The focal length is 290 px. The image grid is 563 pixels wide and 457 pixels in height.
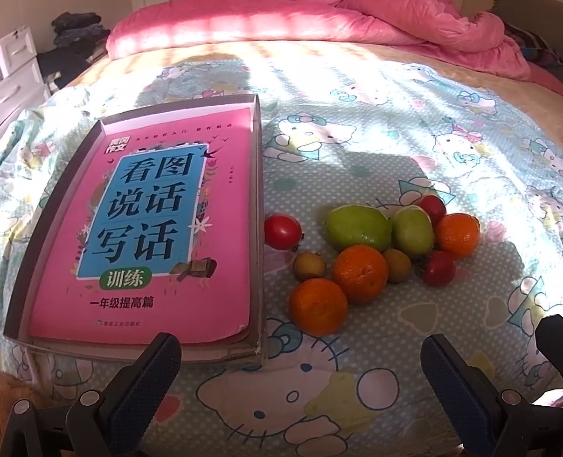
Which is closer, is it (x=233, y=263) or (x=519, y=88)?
(x=233, y=263)

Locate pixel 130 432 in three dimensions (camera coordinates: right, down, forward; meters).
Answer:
(-0.046, 0.058, 0.060)

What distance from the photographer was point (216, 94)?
41.5 centimetres

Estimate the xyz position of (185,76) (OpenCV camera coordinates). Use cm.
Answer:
(-18.3, -28.9, 46.8)

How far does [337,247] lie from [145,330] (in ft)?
0.530

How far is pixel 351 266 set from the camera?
0.190 meters

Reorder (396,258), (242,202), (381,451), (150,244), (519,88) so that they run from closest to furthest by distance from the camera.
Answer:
1. (381,451)
2. (396,258)
3. (150,244)
4. (242,202)
5. (519,88)

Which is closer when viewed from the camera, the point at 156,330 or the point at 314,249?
the point at 156,330

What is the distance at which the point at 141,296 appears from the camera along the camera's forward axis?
7.81 inches

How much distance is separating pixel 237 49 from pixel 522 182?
2.097 feet

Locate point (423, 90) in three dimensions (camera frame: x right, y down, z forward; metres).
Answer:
(0.258, -0.267, 0.450)

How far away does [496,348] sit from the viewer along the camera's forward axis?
164 mm

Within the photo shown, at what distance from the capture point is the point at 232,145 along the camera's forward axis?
309 millimetres

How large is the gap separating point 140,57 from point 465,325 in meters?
0.903

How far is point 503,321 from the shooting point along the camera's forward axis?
17.5 centimetres

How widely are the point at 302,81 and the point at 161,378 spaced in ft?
1.579

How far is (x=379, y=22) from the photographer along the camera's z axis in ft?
2.061

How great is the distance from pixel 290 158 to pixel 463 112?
1.157 feet

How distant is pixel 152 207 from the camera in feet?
0.829

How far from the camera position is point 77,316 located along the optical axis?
18.6 cm

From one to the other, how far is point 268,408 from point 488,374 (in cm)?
16.5

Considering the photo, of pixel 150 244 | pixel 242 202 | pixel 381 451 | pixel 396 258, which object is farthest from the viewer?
pixel 242 202

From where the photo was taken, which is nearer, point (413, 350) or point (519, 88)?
point (413, 350)
